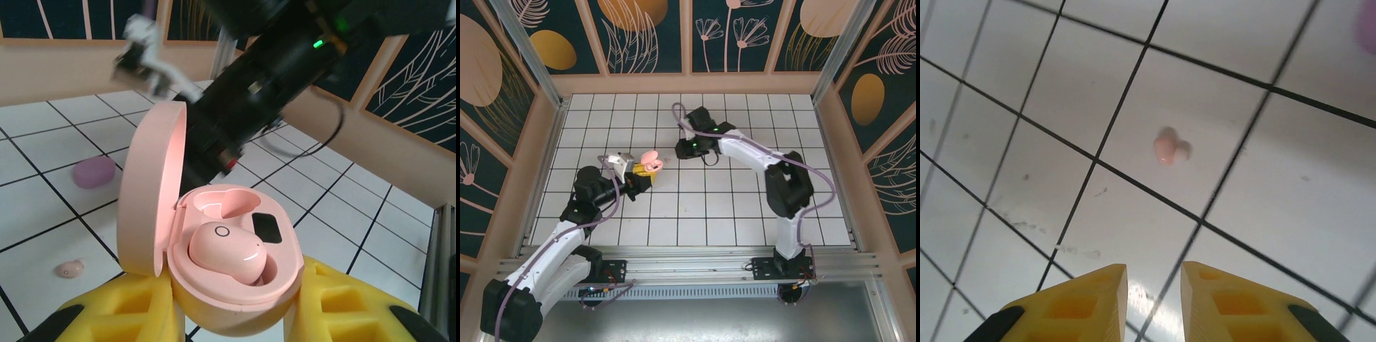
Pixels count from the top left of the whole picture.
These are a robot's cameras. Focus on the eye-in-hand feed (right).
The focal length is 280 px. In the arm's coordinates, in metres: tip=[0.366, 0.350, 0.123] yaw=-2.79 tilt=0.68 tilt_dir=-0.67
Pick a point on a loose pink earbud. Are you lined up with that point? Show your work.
Loose pink earbud: at (1169, 148)
Where the gripper would land if lowered straight down: (1215, 238)
Gap right in the picture ≈ -0.029 m
Gap up in the picture ≈ 0.065 m
Picture right, in the arm's axes = (cos(yaw), sin(yaw)) = (cos(-2.79), sin(-2.79)) = (-0.939, -0.344)
Picture up, in the arm's axes = (-sin(yaw), cos(yaw)) = (0.344, -0.939)
Move = gap right × picture right + gap up × picture up = -0.029 × (-0.939, -0.344) + 0.065 × (0.344, -0.939) = (0.050, -0.051) m
New position = tip + move = (0.366, 0.350) + (0.050, -0.051) = (0.416, 0.299) m
Length of the move = √(0.050² + (-0.051)²) = 0.071 m
Lined up (within 0.02 m)? 0.071 ≥ 0.02, so no
